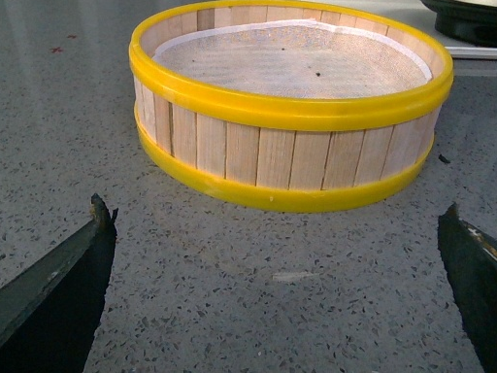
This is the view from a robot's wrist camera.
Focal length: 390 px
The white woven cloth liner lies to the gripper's right.
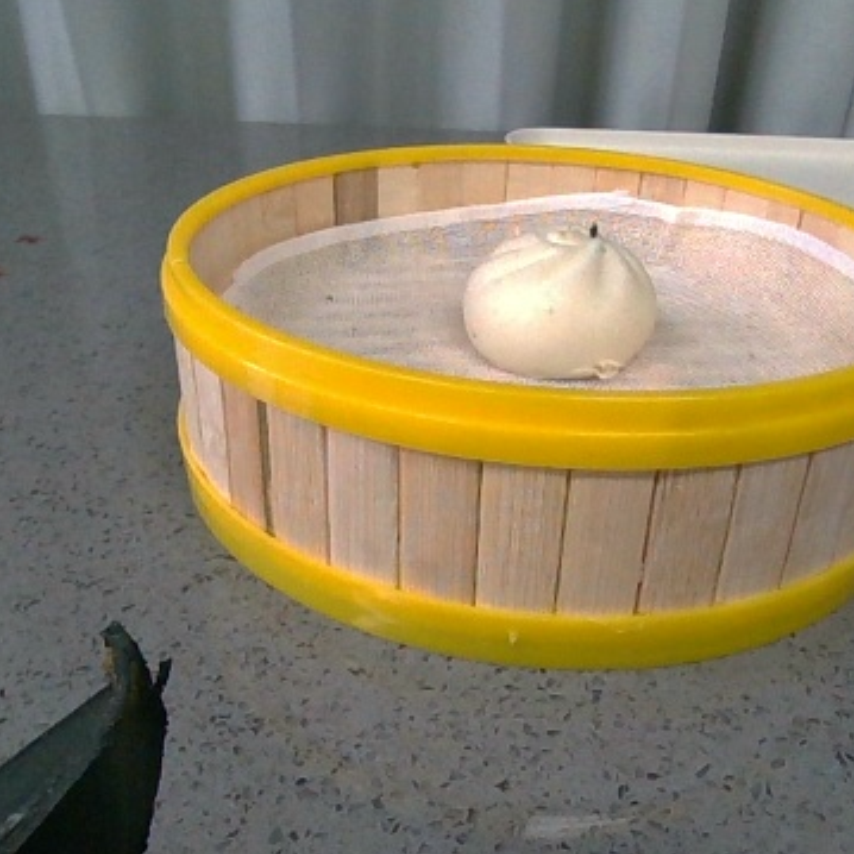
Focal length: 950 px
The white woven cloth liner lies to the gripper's right.
